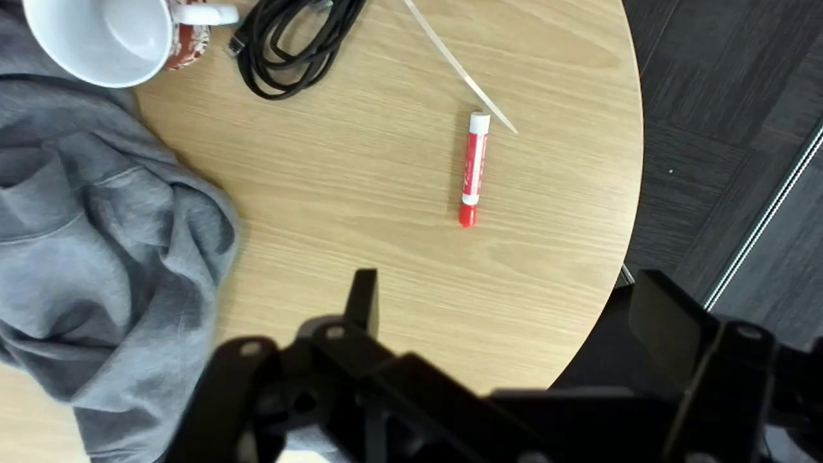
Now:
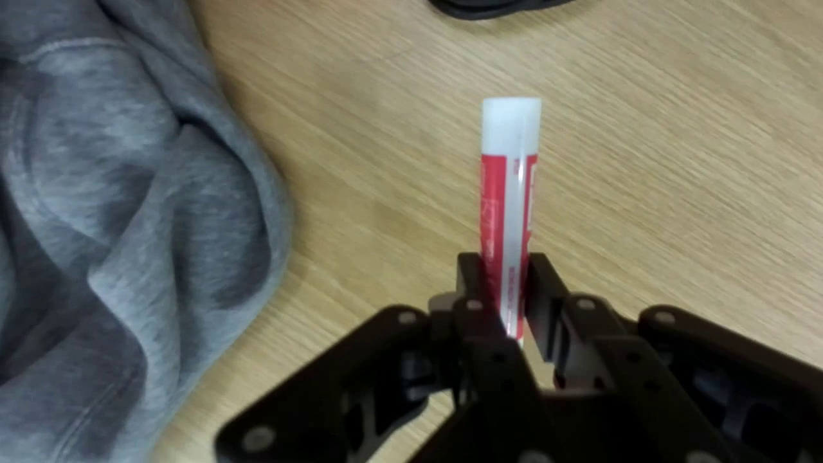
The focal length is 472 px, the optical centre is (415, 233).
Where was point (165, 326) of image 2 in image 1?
[202, 268]
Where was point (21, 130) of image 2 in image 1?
[112, 213]
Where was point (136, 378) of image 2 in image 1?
[197, 292]
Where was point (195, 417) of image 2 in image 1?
[225, 310]
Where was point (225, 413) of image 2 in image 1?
[242, 302]
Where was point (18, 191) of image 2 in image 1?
[121, 237]
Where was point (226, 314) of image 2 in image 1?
[223, 256]
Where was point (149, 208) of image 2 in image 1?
[178, 226]
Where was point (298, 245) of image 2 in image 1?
[241, 215]
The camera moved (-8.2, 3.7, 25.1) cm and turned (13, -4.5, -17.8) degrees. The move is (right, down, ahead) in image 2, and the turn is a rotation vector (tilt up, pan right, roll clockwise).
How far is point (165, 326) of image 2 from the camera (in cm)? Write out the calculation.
Match in image 1: (202, 268)
Lens distortion: small
Corrected for the turn = (202, 268) rotated by (-13, 4.5, 17.8) degrees = (223, 312)
Disparity in x = 223 - 165 = 58 px
Pixels from centre = 223 - 415 = -192 px
Depth = (focal length * move right - pixels from centre * move ahead) / disparity = (472 * (-8.2) - (-192) * 25.1) / 58 = (-3870.4 - (-4819.2)) / 58 = 948.8 / 58 = 16.4 cm
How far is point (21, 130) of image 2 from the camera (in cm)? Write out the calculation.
Match in image 1: (112, 213)
Lens distortion: small
Corrected for the turn = (112, 213) rotated by (-13, 4.5, 17.8) degrees = (166, 235)
Disparity in x = 166 - 21 = 145 px
Pixels from centre = 166 - 415 = -249 px
Depth = (focal length * move right - pixels from centre * move ahead) / disparity = (472 * (-8.2) - (-249) * 25.1) / 145 = (-3870.4 - (-6249.9)) / 145 = 2379.5 / 145 = 16.4 cm
